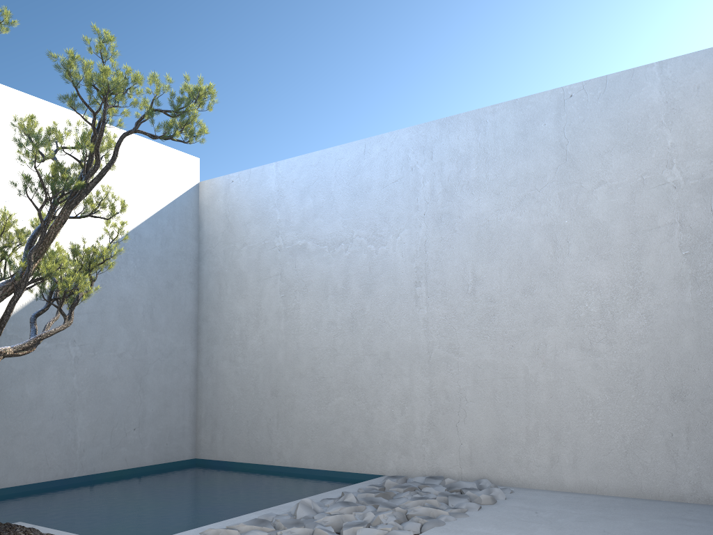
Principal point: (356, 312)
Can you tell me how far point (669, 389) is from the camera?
3.76 m

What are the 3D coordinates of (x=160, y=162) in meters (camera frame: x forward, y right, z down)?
(5.86, -1.86, -1.42)

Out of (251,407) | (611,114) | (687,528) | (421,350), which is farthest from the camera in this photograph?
(251,407)

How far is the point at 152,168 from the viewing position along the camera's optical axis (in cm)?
578

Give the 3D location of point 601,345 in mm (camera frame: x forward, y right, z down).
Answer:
(3999, 1589, 214)

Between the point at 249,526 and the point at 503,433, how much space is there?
6.54 ft

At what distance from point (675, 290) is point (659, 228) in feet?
1.33

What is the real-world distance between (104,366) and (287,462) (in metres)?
1.76

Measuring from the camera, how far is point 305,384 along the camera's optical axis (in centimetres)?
531

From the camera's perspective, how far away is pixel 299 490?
4504 millimetres

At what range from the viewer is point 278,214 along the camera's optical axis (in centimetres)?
563

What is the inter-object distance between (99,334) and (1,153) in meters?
1.57

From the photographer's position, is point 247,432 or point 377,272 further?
point 247,432

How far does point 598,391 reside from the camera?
3989mm

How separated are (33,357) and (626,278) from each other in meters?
4.31

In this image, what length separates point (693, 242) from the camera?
12.3 ft

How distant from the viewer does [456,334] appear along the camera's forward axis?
4.57 m

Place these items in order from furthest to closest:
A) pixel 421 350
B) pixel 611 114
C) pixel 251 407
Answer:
pixel 251 407 → pixel 421 350 → pixel 611 114

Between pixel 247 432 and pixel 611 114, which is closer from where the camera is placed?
pixel 611 114

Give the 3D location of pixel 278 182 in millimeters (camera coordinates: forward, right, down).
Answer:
(5664, -720, -1189)

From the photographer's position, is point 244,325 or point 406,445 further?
point 244,325

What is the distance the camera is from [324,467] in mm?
5129

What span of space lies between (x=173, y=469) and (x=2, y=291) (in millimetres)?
3132
